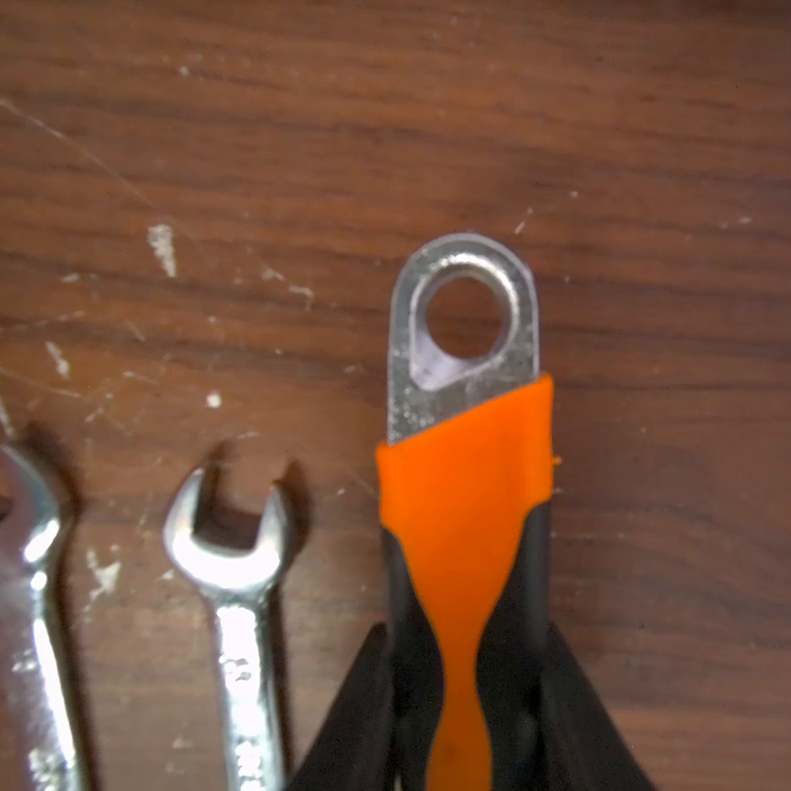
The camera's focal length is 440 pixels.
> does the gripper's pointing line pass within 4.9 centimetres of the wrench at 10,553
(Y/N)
N
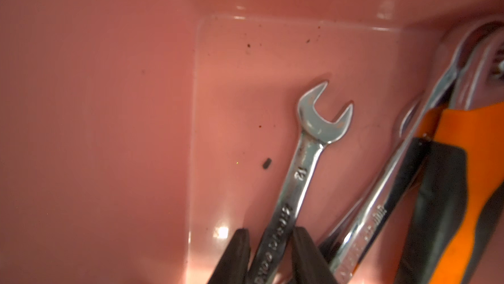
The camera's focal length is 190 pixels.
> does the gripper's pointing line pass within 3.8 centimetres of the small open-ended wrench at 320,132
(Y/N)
N
